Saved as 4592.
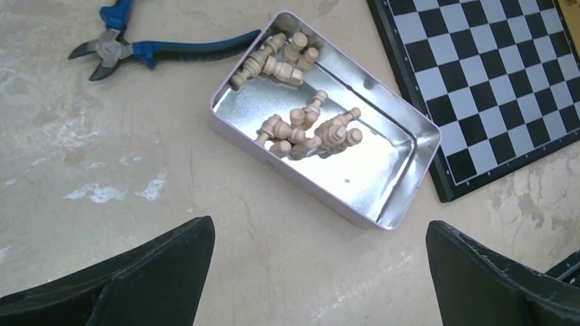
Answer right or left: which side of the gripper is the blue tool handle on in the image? Left
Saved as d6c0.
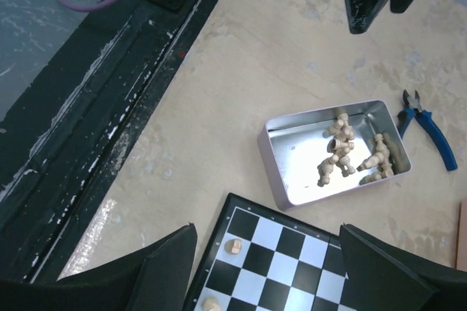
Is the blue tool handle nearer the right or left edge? Right
